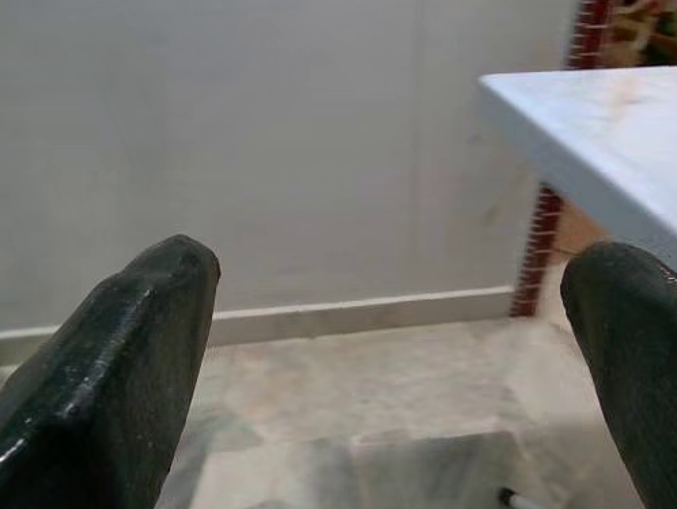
The depth at the point at (608, 293) is 87 mm.
From the lens, the point at (263, 33) is about 954 mm away.
Measured from the camera, the point at (205, 324) is 100 mm away.
The point at (258, 444) sits 1073 mm from the camera.
From where the picture was taken, the point at (532, 474) is about 1022 mm away.
Measured from the camera, the point at (329, 437) is 1085 mm away.
The depth of the point at (271, 432) is 1096 mm.
The point at (258, 444) and the point at (329, 437) are 135 mm apart.
